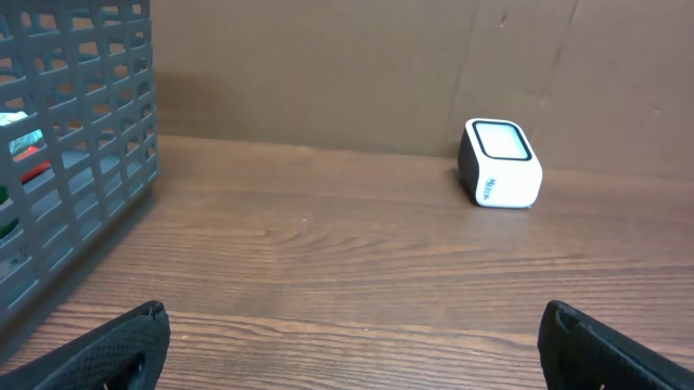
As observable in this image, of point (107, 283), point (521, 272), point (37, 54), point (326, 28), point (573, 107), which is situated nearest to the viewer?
point (37, 54)

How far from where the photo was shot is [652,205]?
53.3cm

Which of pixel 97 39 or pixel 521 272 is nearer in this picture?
pixel 97 39

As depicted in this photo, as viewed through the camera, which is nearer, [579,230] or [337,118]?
[579,230]

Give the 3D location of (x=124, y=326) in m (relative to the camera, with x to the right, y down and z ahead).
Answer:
(-0.049, 0.029, 0.077)

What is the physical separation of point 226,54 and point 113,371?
0.573 meters

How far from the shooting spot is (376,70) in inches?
22.29

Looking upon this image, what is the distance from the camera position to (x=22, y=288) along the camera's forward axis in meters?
0.238

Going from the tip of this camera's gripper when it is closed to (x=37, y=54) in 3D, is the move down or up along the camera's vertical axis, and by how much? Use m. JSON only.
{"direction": "up", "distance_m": 0.122}

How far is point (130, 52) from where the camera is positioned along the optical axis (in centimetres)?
33.2

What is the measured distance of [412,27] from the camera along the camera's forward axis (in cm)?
53.2

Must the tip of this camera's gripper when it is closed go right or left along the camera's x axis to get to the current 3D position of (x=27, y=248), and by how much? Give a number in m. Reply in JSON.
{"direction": "left", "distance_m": 0.216}

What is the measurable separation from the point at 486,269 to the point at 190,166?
0.428 m

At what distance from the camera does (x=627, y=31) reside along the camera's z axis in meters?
0.523

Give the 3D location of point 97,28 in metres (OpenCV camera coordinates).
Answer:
(-0.196, -0.131, 0.272)

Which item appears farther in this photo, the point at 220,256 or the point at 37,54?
the point at 220,256

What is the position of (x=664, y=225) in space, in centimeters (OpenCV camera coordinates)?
(43.6, 4.1, 48.1)

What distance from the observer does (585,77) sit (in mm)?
558

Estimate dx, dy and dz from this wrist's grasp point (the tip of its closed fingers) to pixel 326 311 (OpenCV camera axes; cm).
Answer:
(-1.8, 6.8, 21.4)

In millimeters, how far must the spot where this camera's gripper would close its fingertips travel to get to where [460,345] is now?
234

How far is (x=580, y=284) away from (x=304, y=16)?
19.92 inches

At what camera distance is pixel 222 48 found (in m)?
0.557

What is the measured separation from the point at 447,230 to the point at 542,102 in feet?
1.044

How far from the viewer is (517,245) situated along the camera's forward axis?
417 millimetres

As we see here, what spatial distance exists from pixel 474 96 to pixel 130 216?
0.523 meters

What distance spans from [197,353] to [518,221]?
1.318 ft

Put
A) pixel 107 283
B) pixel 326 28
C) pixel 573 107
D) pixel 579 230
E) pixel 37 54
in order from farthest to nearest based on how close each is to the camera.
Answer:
1. pixel 573 107
2. pixel 326 28
3. pixel 579 230
4. pixel 107 283
5. pixel 37 54
